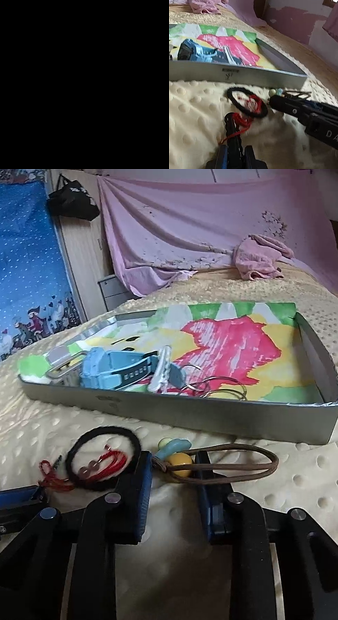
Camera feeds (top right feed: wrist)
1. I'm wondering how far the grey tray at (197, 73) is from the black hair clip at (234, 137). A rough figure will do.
Around 92 millimetres.
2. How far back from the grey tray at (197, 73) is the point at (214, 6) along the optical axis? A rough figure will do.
Around 784 millimetres.
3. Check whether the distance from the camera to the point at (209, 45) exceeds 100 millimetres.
Yes.
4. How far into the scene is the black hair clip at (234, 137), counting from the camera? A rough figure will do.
Around 110 millimetres.
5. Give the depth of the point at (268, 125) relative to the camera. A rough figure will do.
Around 144 millimetres.
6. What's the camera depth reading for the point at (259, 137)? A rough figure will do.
Around 128 millimetres.
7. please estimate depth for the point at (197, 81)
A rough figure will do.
Around 164 millimetres.
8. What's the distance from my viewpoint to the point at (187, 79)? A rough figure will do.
Around 156 millimetres.
